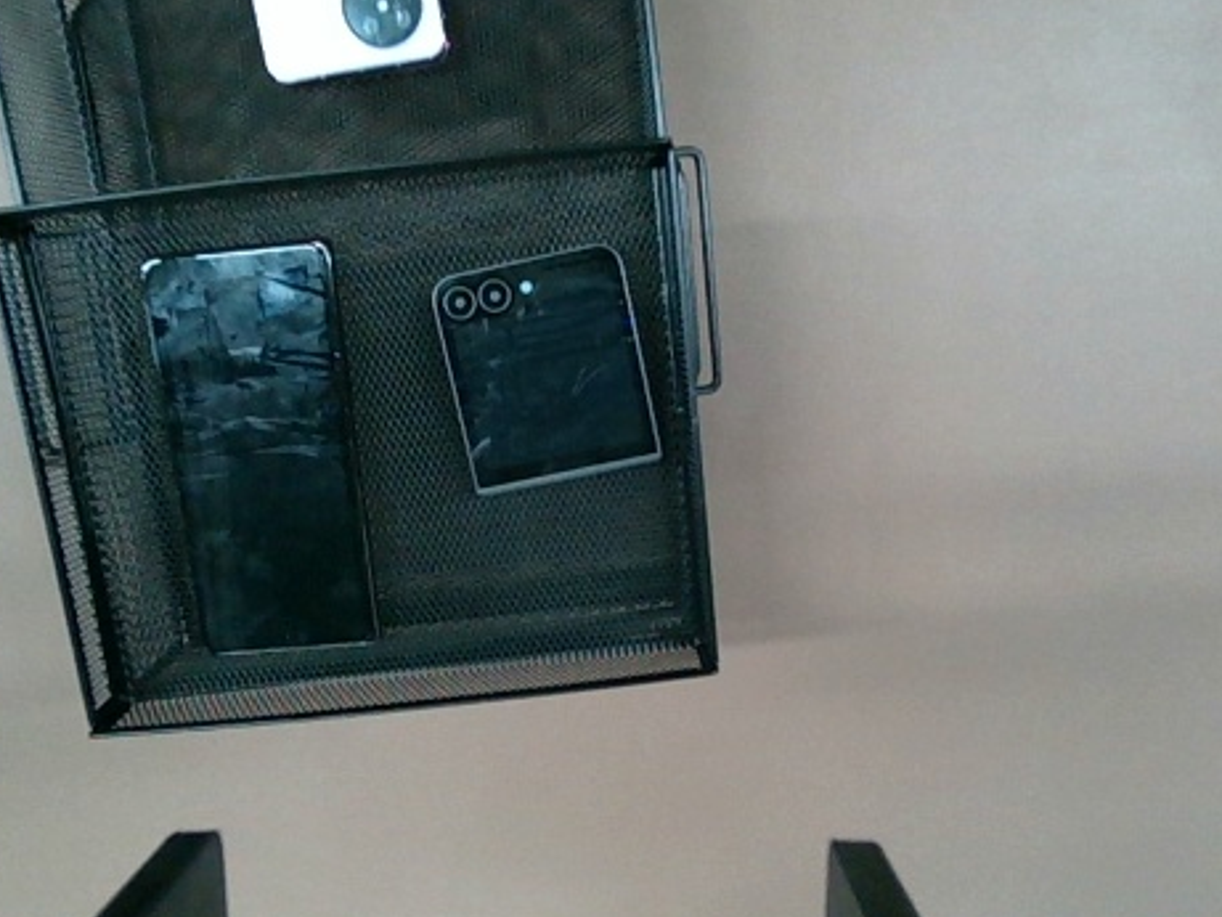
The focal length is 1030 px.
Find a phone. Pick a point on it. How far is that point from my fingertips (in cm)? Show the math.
Where the fingertips would meet: at (535, 865), depth: about 16.4 cm
Phone: at (245, 329), depth: about 38.4 cm
Forward = object depth - fingertip depth = 38.4 - 16.4 = 22.0 cm
Right of the fingertips: about -12.3 cm
Down from the fingertips: about -12.0 cm
Straight-line distance = sqrt(forward^2 + right^2 + down^2) = sqrt(22.0^2 + (-12.3)^2 + (-12.0)^2) = 27.9 cm
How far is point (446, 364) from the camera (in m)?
0.381
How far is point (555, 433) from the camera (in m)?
0.386
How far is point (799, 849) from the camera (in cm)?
57.7
